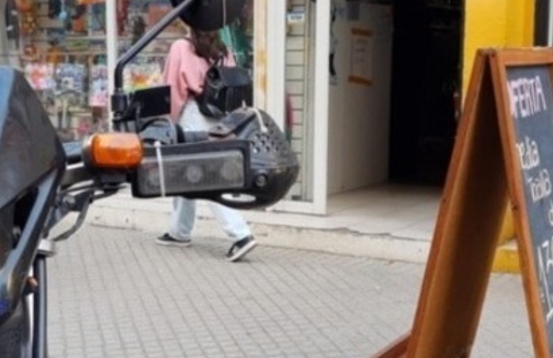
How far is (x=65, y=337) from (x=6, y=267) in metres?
3.60

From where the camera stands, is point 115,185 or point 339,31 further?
point 339,31

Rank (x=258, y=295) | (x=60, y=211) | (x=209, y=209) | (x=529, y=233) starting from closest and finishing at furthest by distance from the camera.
(x=60, y=211) < (x=529, y=233) < (x=258, y=295) < (x=209, y=209)

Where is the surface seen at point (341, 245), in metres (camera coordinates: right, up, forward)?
(0.46, -0.48, 6.97)

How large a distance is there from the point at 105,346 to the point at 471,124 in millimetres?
2516

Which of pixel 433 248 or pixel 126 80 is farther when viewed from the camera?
pixel 126 80

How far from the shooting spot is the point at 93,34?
342 inches

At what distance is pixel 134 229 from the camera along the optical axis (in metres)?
8.03

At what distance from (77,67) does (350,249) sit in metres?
3.39

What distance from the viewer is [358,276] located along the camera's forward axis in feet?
20.9

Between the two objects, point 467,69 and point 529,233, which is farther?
point 467,69

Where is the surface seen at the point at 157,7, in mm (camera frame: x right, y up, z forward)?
(-1013, 1458, 8252)

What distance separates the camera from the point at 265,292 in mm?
5981

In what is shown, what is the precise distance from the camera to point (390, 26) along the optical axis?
30.4ft

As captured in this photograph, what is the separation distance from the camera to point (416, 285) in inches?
242

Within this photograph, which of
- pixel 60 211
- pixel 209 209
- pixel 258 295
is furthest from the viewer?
pixel 209 209

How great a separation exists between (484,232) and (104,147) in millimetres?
2046

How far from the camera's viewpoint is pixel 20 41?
920 cm

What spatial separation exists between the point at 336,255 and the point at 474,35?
1.80 metres

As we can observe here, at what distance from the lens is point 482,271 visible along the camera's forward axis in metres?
3.83

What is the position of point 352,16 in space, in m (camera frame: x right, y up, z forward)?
(0.66, 1.41, 8.54)

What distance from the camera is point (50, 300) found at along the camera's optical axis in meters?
5.94

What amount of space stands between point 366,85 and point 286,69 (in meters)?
1.39
